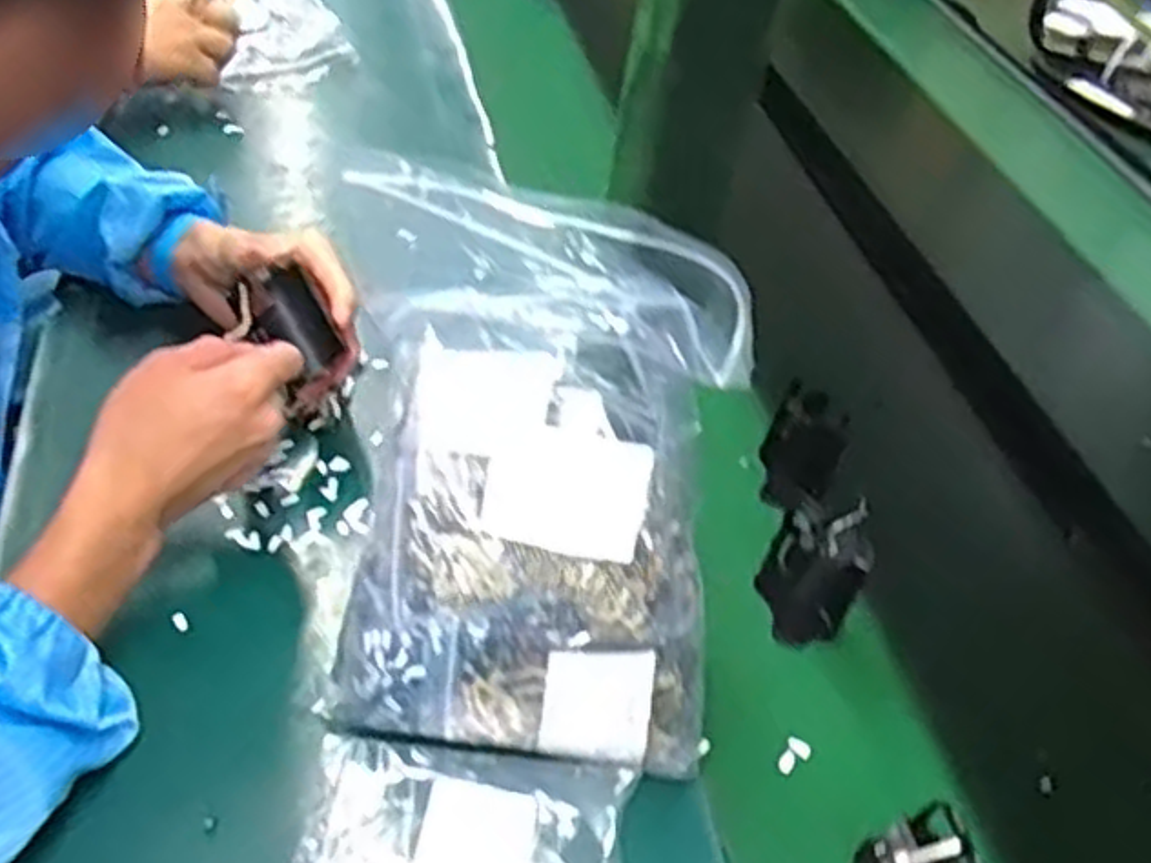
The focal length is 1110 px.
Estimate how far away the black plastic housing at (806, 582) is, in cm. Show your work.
Edge pixels: (861, 499), (788, 645)
Physical span ≈ 9.1 cm
Span in pixels = √((861 - 788)² + (645 - 499)²) = 163 px
Depth = focal length × physical span / span in pixels = 1110 × 9.1 / 163 = 62.0 cm
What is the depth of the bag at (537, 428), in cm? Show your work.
Edge pixels: (537, 190), (537, 755)
Physical span ≈ 25.9 cm
Span in pixels = 755 - 190 = 565 px
Depth = focal length × physical span / span in pixels = 1110 × 25.9 / 565 = 50.9 cm
